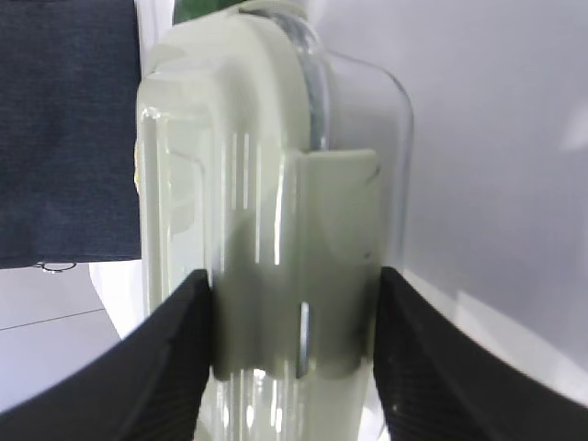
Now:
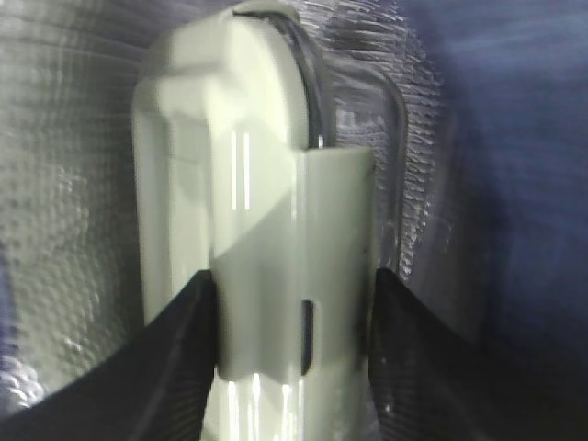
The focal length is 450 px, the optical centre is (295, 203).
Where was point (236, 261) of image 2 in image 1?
moved
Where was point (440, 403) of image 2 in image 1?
on the gripper
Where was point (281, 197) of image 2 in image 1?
moved
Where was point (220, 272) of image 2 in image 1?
moved
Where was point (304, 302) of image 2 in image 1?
moved
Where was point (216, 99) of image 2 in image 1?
moved
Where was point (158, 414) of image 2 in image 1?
on the gripper
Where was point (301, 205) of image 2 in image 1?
moved
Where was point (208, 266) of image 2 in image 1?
moved
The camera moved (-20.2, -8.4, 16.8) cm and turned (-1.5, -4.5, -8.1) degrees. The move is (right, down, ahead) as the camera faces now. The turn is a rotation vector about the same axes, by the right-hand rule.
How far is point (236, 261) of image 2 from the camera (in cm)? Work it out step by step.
Same point in image 1: it moved, so can't triangulate
Depth ~ 9.3 cm
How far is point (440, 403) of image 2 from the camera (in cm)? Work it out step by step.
Same point in image 1: it moves with the camera, so can't triangulate
Depth ~ 6.6 cm
